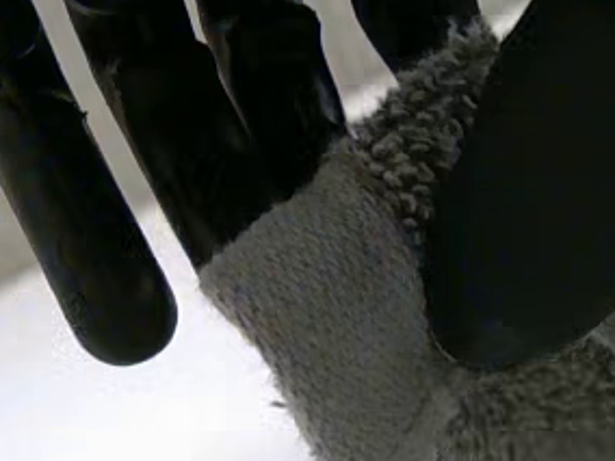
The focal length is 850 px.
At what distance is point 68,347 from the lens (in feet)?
1.73

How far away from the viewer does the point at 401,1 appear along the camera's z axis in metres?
0.15

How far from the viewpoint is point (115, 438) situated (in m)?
0.41

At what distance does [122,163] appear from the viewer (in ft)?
2.27

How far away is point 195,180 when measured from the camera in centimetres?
12.5
